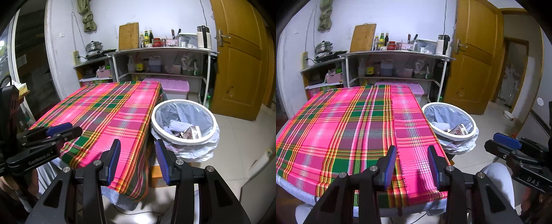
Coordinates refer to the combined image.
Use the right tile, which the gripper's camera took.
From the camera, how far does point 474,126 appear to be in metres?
0.378

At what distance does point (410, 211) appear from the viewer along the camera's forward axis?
0.433 feet

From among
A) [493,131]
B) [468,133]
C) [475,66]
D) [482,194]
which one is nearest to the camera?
[482,194]

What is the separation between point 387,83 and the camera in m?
1.184

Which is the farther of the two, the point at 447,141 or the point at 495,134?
the point at 447,141

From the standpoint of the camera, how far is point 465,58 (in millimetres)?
989

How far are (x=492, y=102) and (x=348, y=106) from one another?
10.228 ft

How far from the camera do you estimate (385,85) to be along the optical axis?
553mm

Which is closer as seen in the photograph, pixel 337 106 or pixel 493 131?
pixel 337 106

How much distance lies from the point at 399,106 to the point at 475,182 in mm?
348

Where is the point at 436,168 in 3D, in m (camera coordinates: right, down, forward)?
(0.020, 0.039, 0.079)

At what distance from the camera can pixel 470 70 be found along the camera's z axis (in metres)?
1.084

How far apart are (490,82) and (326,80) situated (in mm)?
2138

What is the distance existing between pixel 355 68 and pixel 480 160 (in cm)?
170.7

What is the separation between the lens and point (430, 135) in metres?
0.273

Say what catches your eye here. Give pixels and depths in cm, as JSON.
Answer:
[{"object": "small printed carton", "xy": [459, 130], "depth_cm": 38.9}, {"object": "white-rimmed trash bin", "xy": [472, 121], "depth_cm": 41.7}, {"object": "wooden door", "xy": [472, 69], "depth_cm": 107.3}]

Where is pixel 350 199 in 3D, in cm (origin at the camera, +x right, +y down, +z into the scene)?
(-4.4, 5.6, 4.9)

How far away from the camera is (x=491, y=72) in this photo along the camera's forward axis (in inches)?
43.26
